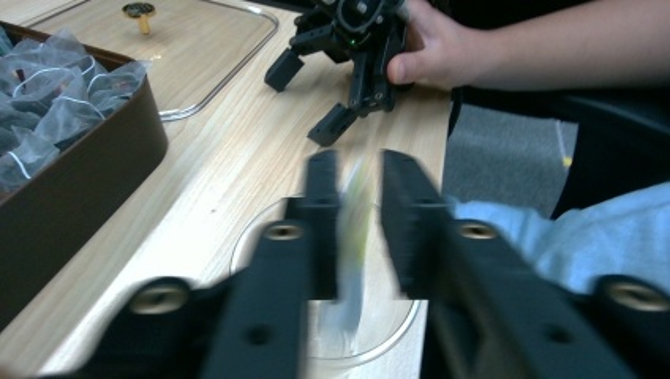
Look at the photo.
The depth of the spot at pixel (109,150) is 9 inches.
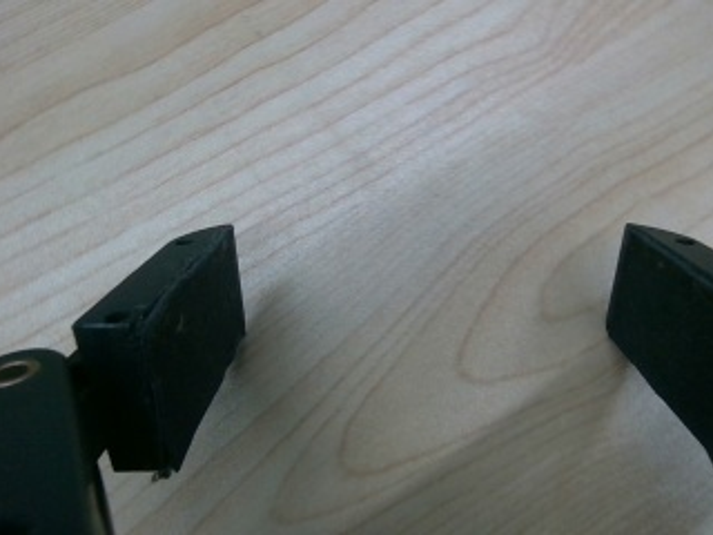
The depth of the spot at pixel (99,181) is 5 inches.
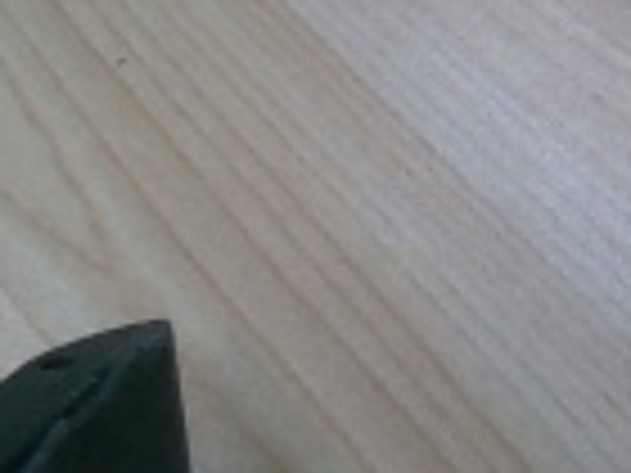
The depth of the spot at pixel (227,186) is 5 inches.
